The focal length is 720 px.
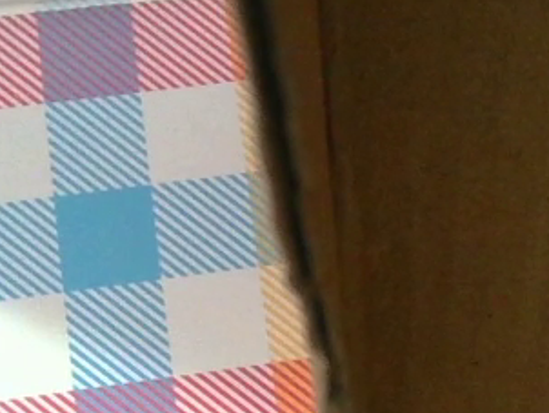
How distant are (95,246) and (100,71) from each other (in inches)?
6.40

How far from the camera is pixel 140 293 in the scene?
0.647 metres

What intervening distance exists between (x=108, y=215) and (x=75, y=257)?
0.047 metres

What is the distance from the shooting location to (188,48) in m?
0.690

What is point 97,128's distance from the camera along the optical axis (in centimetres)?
67.7

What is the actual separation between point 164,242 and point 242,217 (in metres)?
0.074

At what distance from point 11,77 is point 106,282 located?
0.688 ft

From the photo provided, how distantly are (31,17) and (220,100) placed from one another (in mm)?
192

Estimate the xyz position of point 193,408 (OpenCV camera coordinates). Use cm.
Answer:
(-7.1, 17.8, 62.6)

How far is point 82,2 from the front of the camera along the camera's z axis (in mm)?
699

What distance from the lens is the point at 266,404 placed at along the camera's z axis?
0.625 metres

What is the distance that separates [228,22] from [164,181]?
16.2 centimetres

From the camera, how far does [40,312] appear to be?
0.646 m

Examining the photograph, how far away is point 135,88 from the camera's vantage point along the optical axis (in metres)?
0.684

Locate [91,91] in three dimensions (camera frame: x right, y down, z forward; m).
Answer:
(-0.166, -0.104, 0.684)

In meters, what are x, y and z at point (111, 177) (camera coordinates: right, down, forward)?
(-0.146, -0.025, 0.668)

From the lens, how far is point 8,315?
2.120 ft

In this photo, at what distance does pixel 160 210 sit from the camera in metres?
0.661
